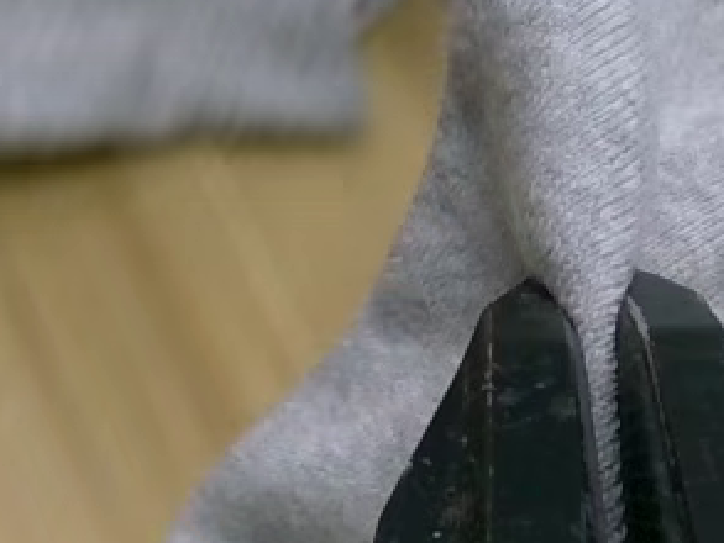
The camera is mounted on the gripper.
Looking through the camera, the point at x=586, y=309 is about 8.7 cm away.
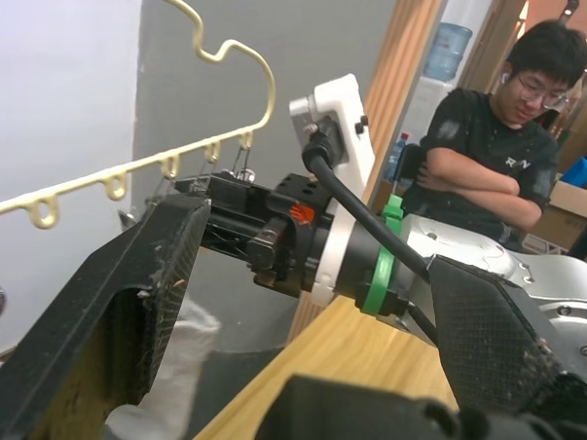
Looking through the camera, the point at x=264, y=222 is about 19.9 cm away.
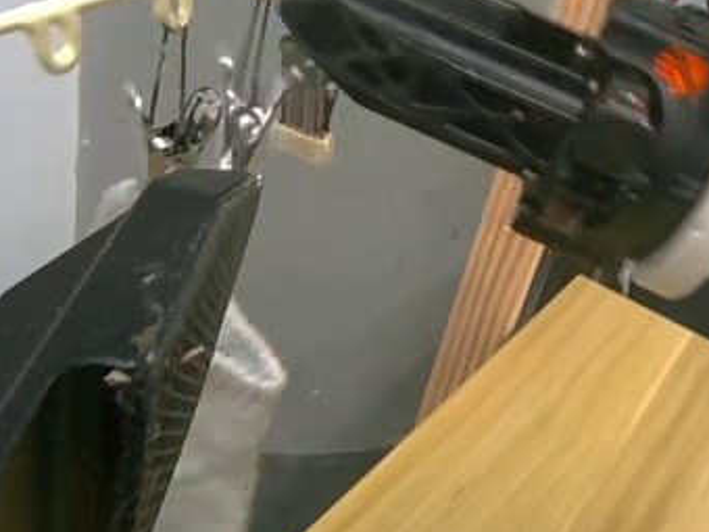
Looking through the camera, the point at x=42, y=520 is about 6.5 cm away.
